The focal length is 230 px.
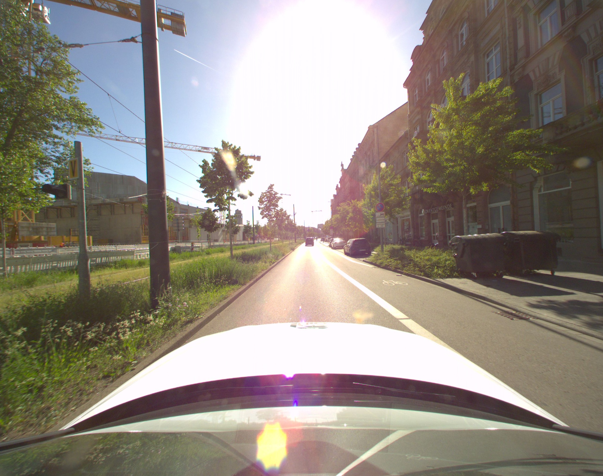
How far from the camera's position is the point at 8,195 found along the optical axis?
9.38 m

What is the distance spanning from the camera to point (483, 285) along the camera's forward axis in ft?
20.6

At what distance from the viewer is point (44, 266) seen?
11.8 metres

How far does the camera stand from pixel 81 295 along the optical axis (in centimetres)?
441

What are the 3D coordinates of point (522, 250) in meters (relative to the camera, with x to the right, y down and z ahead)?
(6.88, 0.44, 7.14)

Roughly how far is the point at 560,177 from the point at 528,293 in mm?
10745

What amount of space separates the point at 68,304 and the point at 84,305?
0.64 m

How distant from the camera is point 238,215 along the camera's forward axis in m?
10.1

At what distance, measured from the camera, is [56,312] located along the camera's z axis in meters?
3.22

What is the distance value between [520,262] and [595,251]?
4583 millimetres

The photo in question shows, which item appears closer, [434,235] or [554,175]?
[554,175]

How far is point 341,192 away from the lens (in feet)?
244

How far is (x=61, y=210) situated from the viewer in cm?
4677

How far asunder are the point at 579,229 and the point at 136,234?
57.0 meters

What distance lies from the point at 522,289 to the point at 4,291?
54.3 feet

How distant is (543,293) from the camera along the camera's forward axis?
5255 millimetres

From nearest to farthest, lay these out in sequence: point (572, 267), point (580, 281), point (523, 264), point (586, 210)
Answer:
1. point (580, 281)
2. point (523, 264)
3. point (572, 267)
4. point (586, 210)

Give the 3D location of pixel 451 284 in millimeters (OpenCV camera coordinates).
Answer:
(4295, 1401, 6663)

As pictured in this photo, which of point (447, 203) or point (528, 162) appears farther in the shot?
point (447, 203)

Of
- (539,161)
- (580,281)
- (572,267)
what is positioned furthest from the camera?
(539,161)

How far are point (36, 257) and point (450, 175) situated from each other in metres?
19.9

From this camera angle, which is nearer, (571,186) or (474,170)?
(474,170)

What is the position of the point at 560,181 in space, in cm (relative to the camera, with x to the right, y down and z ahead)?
(1297, -278, 1150)
